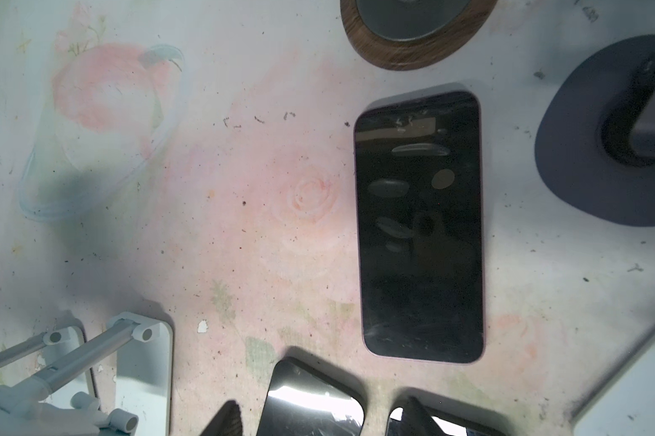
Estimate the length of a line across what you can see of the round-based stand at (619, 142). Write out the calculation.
Real size ≈ 8.6 cm
Edges: (598, 51), (639, 226)
Apparent size = √((639 - 598)² + (226 - 51)²) = 180 px
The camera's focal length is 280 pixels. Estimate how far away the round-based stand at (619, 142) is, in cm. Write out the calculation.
Distance = focal length × real size / apparent size = 280 × 8.6 / 180 = 13.4 cm
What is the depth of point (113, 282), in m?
0.284
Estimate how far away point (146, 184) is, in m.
0.263
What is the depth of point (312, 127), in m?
0.202
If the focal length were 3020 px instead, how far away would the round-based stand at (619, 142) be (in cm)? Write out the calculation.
Distance = focal length × real size / apparent size = 3020 × 8.6 / 180 = 144.3 cm
